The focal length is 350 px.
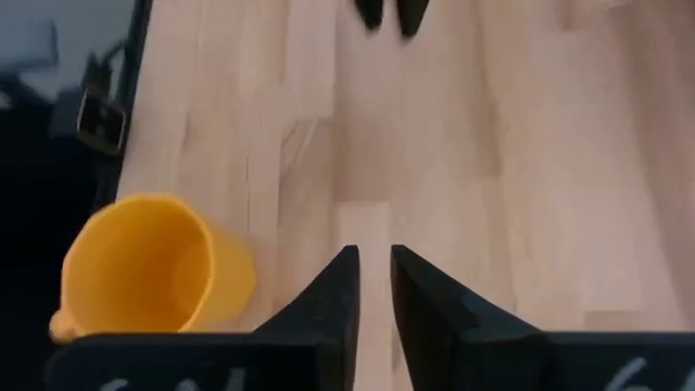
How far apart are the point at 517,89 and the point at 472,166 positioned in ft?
0.28

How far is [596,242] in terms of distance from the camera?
0.876ft

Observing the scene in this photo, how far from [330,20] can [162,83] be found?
0.578 ft

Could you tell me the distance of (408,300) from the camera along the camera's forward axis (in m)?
0.09

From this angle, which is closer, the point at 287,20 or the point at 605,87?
the point at 605,87

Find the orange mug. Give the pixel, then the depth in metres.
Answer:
[152, 266], 0.253 metres

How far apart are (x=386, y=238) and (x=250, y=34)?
242mm

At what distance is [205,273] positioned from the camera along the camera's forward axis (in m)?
0.28

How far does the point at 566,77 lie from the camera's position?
0.31 meters

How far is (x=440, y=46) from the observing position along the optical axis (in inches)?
12.80

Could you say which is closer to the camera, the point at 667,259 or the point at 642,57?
the point at 667,259

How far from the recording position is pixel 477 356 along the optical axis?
0.05 m

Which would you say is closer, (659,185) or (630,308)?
(630,308)

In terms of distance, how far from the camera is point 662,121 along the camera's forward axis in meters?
0.29

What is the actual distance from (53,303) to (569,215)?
42.7 centimetres

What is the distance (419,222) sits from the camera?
283mm

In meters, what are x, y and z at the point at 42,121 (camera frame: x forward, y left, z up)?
(0.335, 0.293, 0.073)

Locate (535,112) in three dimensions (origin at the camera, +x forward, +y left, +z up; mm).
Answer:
(299, -164, 72)
